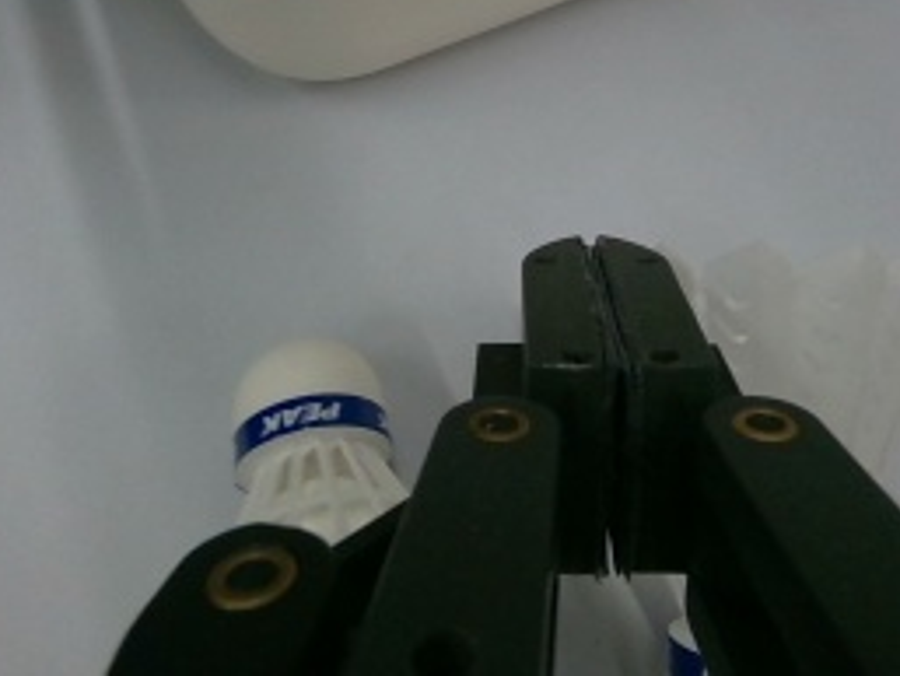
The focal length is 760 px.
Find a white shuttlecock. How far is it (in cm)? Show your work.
Location: (316, 478)
Opposite edges: (237, 447), (387, 436)
Size in the image = √((387 − 237)² + (447 − 436)²) = 150 px
Real size ≈ 2.4 cm
Distance = focal length × real size / size in the image = 760 × 2.4 / 150 = 12.2 cm
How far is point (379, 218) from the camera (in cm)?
16.4
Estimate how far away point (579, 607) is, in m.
0.12
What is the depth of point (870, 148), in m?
0.17
